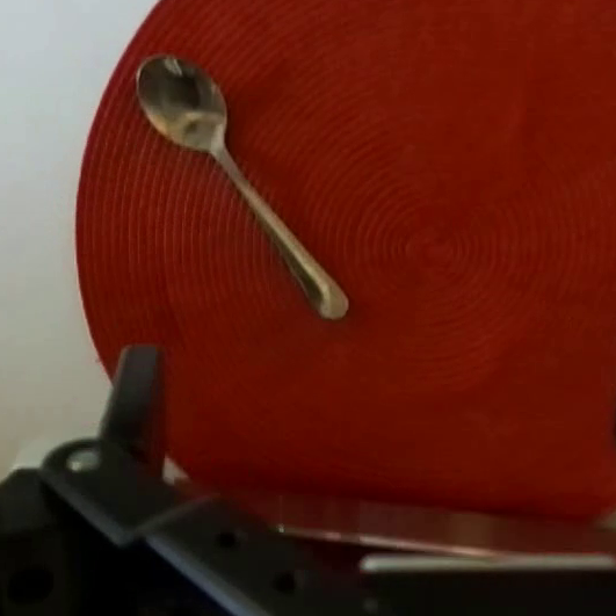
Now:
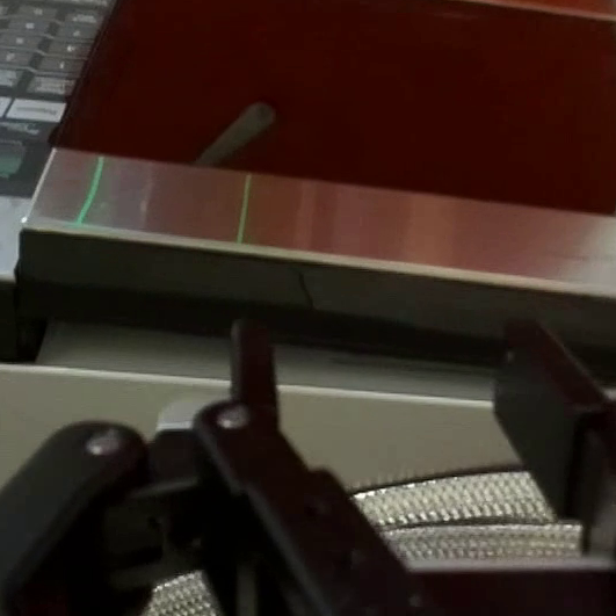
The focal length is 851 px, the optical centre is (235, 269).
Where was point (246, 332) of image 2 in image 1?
on the gripper
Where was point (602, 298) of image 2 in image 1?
out of view
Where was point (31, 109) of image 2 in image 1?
out of view
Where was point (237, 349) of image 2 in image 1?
on the gripper
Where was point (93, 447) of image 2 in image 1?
on the gripper
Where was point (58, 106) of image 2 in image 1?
out of view
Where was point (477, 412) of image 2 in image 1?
out of view
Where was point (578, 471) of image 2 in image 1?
on the gripper
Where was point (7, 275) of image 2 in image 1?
out of view
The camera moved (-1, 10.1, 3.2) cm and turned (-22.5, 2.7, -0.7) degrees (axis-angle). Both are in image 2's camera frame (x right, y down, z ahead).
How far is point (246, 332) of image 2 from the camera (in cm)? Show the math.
Same point in image 1: it moves with the camera, so can't triangulate
Depth ≈ 16.0 cm
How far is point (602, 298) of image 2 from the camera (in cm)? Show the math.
Same point in image 1: out of view, so can't triangulate
Depth ≈ 22.5 cm
